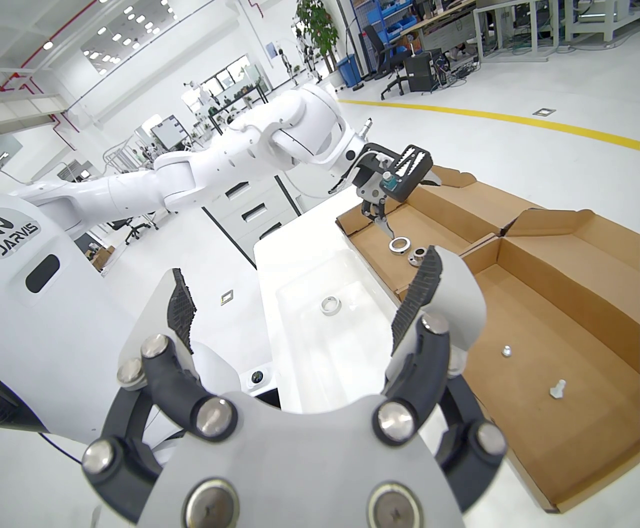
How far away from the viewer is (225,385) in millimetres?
521

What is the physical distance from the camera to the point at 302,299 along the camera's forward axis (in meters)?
0.620

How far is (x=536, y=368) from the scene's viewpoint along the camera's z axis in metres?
0.316

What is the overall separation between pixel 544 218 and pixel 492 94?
111.37 inches

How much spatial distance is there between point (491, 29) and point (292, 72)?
3646mm

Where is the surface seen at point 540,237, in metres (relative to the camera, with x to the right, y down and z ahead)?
(0.443, -0.036, 0.421)

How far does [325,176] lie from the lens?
1.117 meters

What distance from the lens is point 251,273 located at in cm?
192.2

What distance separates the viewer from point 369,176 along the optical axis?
1.273 ft

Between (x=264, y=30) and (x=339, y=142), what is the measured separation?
639.0 centimetres

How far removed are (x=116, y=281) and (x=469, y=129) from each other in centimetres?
454.9

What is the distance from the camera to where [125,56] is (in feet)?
14.917

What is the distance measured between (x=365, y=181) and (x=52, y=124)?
7.467 meters

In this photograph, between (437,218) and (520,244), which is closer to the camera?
(520,244)

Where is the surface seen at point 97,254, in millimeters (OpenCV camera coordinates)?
(-3447, -47, 3929)

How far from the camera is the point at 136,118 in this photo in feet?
16.635

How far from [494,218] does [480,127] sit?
2150 mm

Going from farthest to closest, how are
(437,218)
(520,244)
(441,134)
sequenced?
(441,134), (437,218), (520,244)

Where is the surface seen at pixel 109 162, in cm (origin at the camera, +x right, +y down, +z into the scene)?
(-406.7, -196.9, 488.1)

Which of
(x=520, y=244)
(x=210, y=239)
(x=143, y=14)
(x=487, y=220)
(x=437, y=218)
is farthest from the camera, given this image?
(x=143, y=14)

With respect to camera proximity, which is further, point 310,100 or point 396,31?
point 396,31

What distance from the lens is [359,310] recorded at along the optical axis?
521 mm

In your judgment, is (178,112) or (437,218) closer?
(437,218)
